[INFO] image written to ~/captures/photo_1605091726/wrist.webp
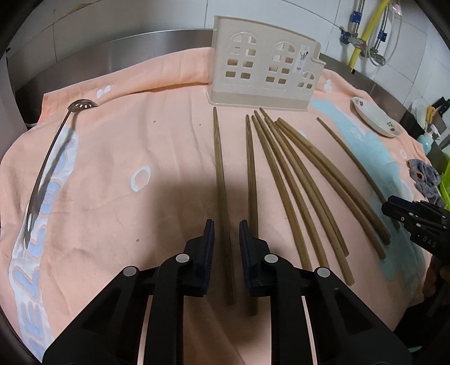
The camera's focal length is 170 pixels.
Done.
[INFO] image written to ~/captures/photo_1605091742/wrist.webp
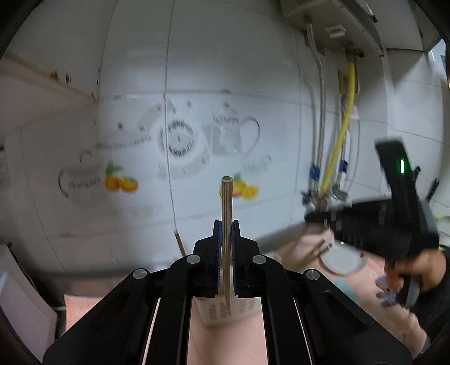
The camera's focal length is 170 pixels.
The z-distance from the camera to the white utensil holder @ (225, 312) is 27.3 cm.
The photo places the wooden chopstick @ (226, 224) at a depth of 11.3 cm.
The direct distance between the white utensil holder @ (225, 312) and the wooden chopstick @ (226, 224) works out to 28.1 cm.
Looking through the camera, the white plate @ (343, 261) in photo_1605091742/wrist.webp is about 43.8 cm away.
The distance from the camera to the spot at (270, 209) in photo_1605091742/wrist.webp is 44.2 cm.
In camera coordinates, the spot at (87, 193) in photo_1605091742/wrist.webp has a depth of 24.4 cm.
